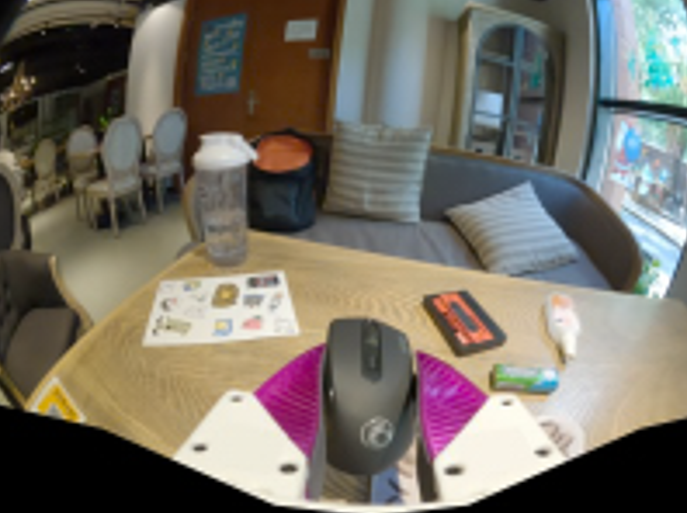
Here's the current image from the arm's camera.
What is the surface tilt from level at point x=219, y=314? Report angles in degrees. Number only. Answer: 0
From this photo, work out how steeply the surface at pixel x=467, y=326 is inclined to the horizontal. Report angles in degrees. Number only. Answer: 1
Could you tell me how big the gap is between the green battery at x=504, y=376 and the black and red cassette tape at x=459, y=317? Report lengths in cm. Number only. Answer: 3.8
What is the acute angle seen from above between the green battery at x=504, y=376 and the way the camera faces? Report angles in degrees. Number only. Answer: 71
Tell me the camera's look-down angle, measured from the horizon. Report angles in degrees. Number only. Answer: 28
